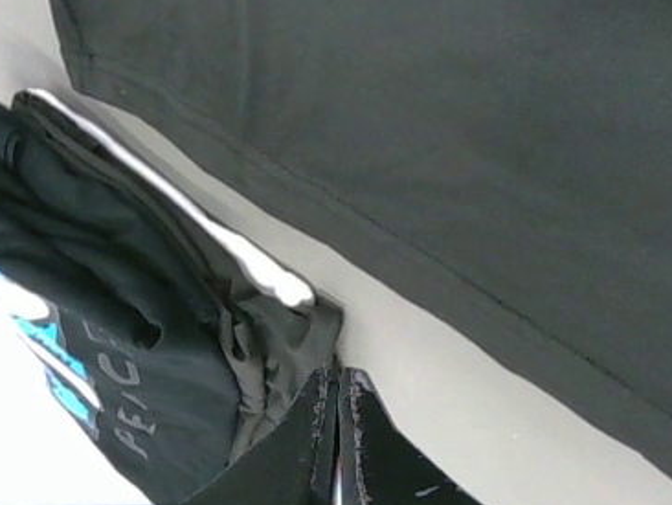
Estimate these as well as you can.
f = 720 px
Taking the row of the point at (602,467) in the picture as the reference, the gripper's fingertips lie above it.
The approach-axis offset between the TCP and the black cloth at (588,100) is 7.1 cm.
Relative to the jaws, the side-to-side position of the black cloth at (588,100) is 6.2 cm to the right.
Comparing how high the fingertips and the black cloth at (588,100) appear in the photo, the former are lower.
